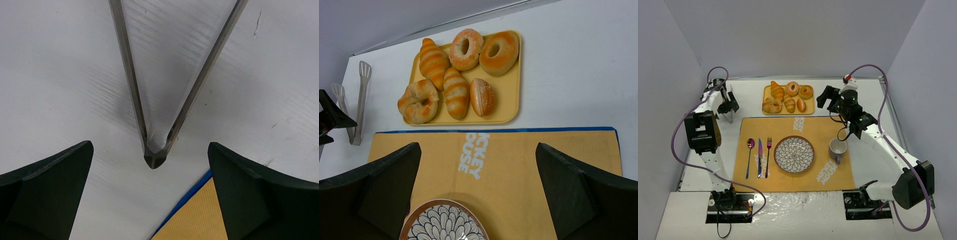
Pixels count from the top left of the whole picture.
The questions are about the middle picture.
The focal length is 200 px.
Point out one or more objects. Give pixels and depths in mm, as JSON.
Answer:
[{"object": "bread", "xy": [419, 101], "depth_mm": 473}, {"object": "tray", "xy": [507, 97], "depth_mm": 410}]

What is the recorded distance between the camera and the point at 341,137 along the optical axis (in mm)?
622

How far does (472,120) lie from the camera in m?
0.429

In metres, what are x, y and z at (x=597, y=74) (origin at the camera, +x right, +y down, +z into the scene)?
(0.216, -0.080, 0.349)

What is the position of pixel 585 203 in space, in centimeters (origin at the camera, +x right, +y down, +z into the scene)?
(4.4, 3.4, 7.8)

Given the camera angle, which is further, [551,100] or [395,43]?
[395,43]

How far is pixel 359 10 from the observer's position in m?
0.565

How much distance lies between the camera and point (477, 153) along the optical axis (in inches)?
15.86

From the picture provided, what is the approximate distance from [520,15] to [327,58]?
2.264 feet

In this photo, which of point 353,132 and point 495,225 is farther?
point 353,132

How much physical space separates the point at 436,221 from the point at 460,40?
0.396 metres

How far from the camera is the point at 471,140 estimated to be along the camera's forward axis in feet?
1.368

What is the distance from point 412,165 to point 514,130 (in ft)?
0.914

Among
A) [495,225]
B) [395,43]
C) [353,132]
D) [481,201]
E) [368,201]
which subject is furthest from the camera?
[395,43]

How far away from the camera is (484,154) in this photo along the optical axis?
0.396 metres

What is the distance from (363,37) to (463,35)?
432 millimetres

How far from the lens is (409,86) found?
1.588ft

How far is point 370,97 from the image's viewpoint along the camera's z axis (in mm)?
617
